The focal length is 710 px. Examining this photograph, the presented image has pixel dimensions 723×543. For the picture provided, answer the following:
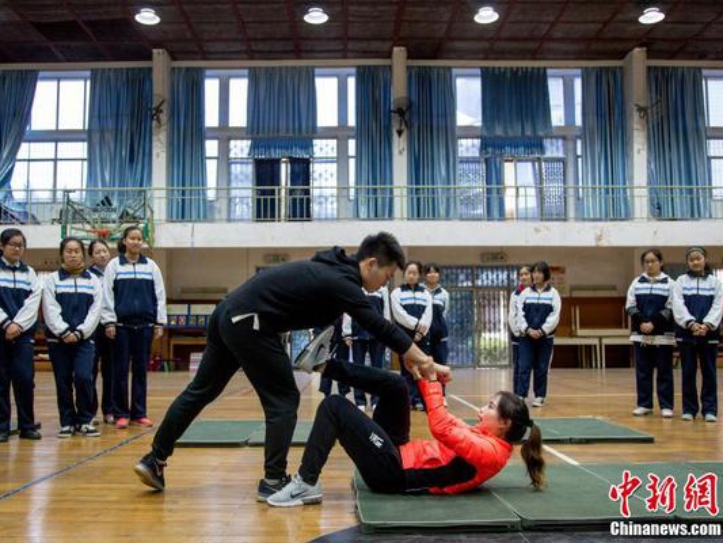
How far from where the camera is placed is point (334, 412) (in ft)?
9.22

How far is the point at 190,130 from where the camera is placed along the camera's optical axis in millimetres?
14839

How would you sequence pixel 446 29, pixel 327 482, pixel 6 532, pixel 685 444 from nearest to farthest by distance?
pixel 6 532 → pixel 327 482 → pixel 685 444 → pixel 446 29

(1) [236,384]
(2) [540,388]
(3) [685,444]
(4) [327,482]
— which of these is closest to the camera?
(4) [327,482]

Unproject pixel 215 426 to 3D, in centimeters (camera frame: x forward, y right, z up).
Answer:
(510, -106, -112)

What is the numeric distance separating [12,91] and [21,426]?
489 inches

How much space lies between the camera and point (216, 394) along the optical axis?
303 centimetres

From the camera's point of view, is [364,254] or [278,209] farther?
[278,209]

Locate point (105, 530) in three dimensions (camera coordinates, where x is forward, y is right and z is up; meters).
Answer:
(2.47, -0.90, -0.91)

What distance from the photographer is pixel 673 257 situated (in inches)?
604

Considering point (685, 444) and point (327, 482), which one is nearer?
point (327, 482)

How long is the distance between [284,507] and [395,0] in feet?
36.3

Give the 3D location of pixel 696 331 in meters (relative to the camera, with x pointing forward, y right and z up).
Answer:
(5.41, 2.55, -0.46)

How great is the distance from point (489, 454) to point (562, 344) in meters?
12.9

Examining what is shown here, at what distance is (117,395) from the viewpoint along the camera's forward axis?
17.2 feet

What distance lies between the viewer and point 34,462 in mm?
3797

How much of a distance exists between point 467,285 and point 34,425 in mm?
11681

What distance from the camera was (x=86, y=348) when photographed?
480 cm

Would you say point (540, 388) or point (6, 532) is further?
point (540, 388)

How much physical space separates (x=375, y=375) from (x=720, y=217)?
14454mm

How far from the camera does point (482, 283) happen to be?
50.8 ft

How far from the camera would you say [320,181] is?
1537 centimetres

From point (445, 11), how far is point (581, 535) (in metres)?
11.8
